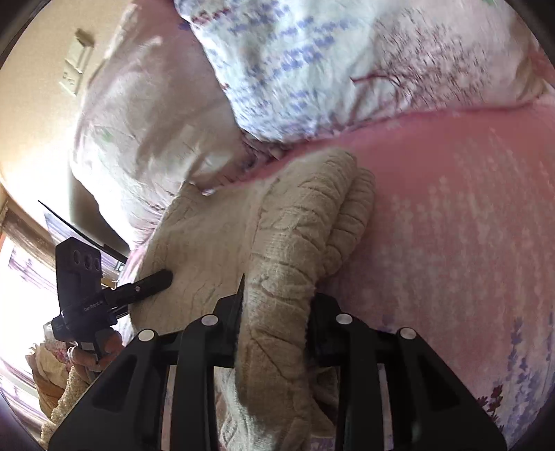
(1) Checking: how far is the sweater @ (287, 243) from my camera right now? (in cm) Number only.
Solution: 9.4
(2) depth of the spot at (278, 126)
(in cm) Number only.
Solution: 21.3
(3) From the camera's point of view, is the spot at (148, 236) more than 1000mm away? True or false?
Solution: False
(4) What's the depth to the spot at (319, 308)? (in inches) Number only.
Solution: 3.4
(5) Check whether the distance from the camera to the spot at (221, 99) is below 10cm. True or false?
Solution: False
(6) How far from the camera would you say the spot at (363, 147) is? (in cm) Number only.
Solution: 19.1
